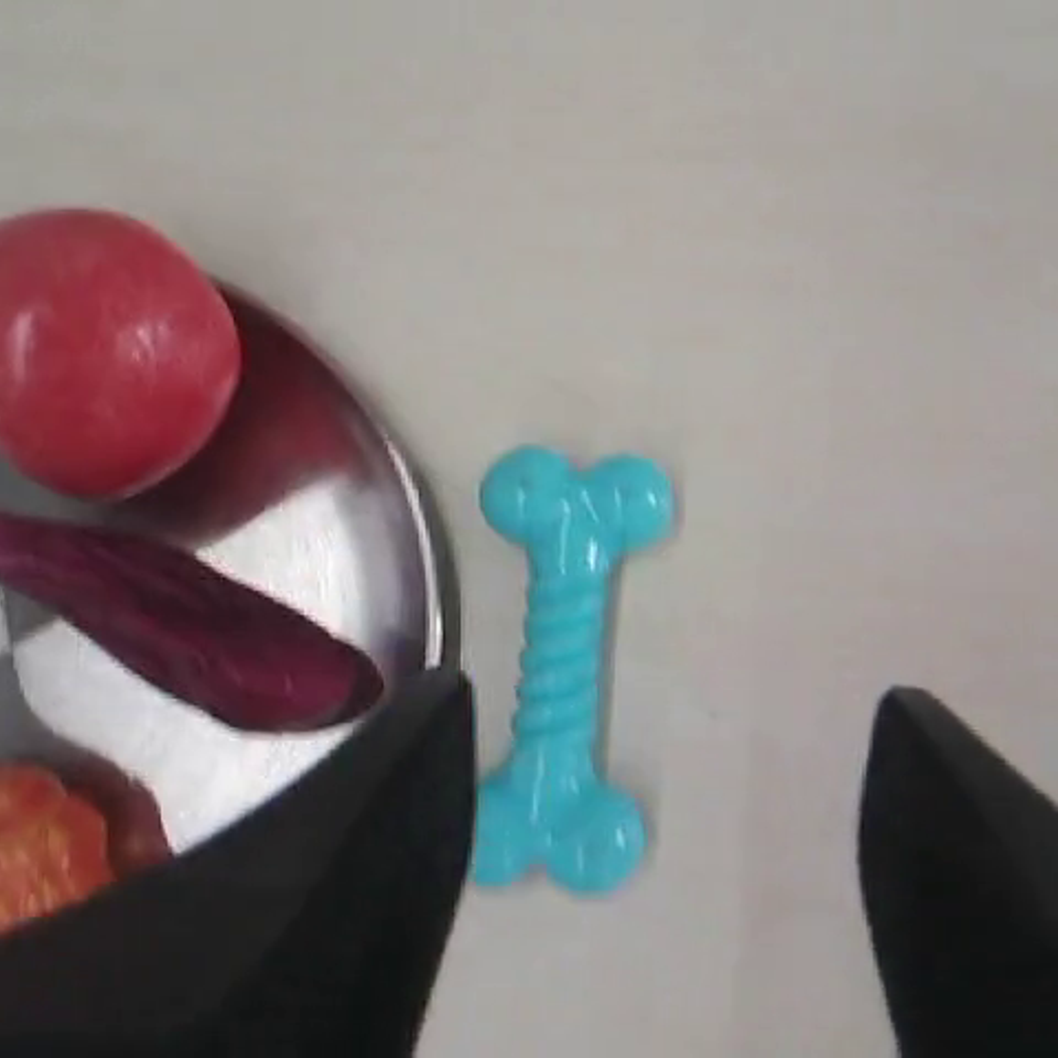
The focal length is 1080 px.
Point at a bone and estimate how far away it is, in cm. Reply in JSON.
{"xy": [563, 668], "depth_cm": 31.7}
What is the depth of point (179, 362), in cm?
29.5
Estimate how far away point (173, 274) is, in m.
0.293
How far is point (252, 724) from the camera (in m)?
0.302
